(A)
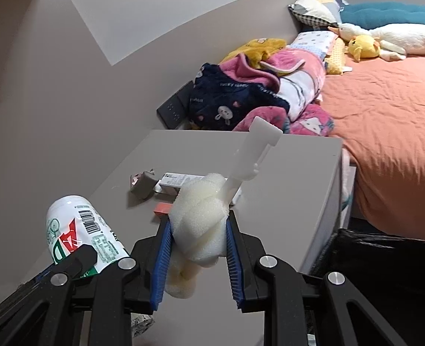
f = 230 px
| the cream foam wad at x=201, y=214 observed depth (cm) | 11.2 |
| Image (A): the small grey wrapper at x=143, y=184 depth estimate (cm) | 38.9 |
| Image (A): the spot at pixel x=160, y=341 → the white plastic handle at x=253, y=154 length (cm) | 24.4 |
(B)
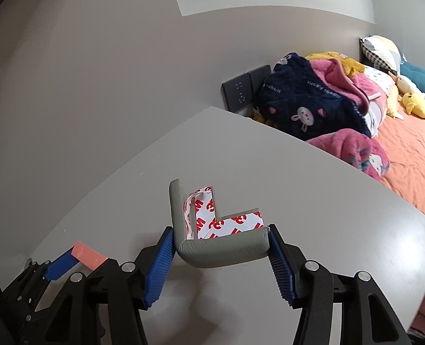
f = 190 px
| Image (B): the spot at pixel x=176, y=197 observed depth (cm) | 12.3 |
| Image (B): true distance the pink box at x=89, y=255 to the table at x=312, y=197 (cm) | 25.0 |
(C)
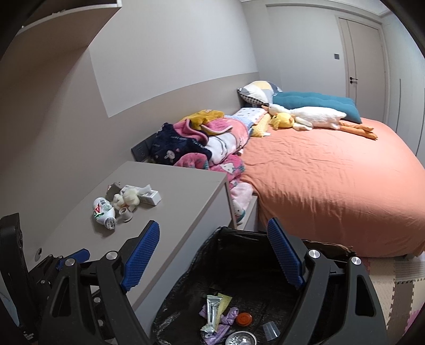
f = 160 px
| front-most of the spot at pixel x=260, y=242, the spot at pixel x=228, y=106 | spot at pixel x=260, y=242 |
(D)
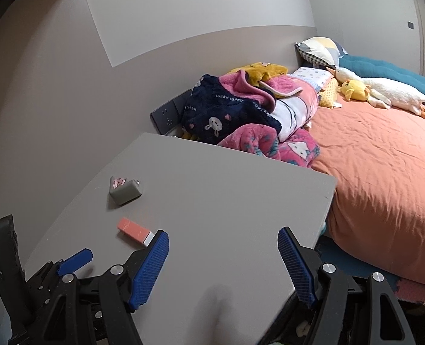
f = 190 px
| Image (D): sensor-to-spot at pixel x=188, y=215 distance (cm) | 24.3 |
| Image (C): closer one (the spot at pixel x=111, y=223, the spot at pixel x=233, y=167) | spot at pixel x=111, y=223 |
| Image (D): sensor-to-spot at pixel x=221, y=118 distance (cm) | 47.5 |
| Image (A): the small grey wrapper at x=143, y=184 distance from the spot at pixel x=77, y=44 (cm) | 38.5 |
